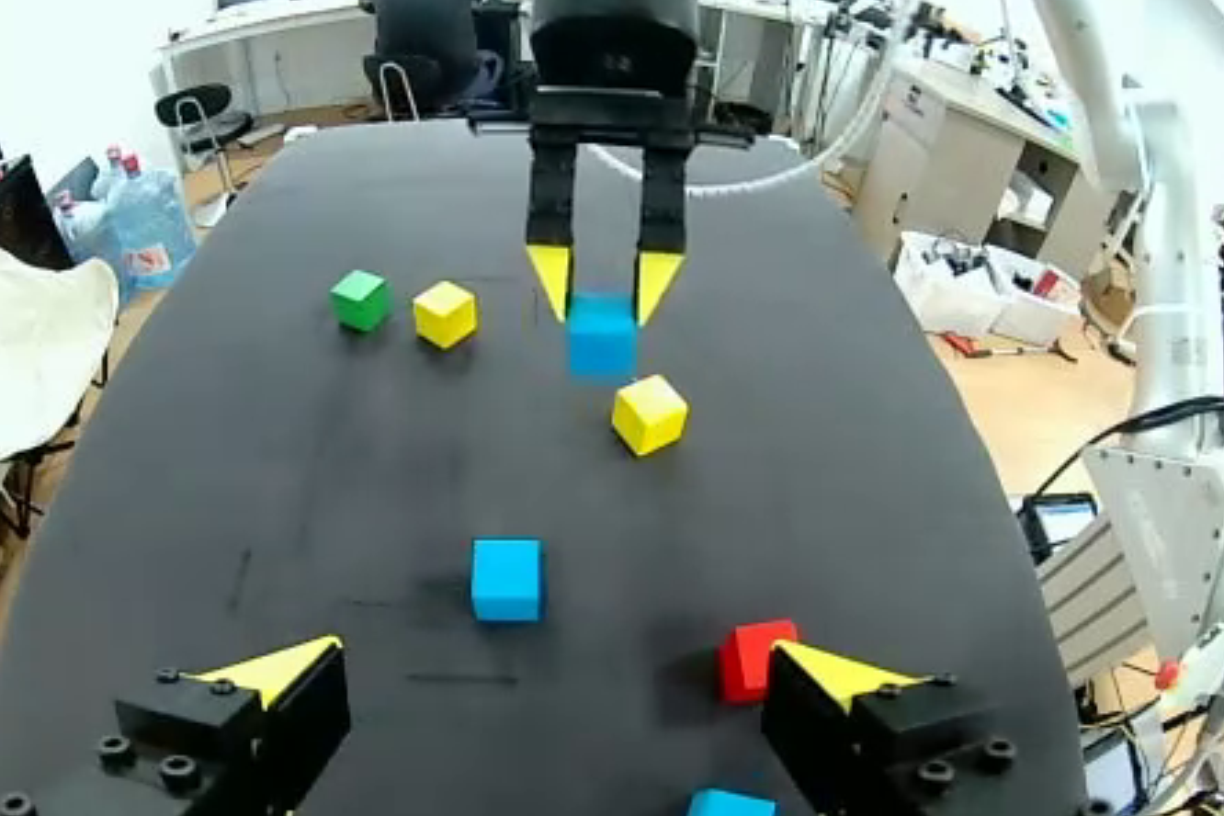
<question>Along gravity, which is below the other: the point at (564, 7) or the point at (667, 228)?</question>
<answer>the point at (667, 228)</answer>
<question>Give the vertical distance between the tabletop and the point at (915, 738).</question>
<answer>20.3 centimeters</answer>
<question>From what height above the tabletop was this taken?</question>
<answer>27.1 centimeters</answer>
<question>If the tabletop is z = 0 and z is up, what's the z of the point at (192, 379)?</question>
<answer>0.0 centimeters</answer>
